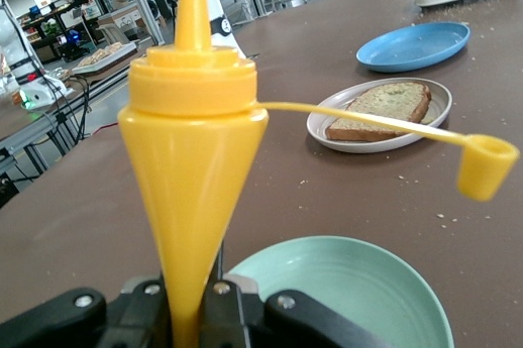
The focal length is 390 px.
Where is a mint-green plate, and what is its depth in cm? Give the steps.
Pixel: (353, 300)
Edges: (262, 250), (449, 323)
Span in pixels = sqrt((449 - 262)^2 + (323 - 250)^2) = 201 px
Physical span ≈ 16.6 cm
Depth = focal length * physical span / span in pixels = 390 * 16.6 / 201 = 32.2 cm
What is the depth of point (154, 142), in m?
0.105
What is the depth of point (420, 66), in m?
0.668
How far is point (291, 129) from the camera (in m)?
0.651
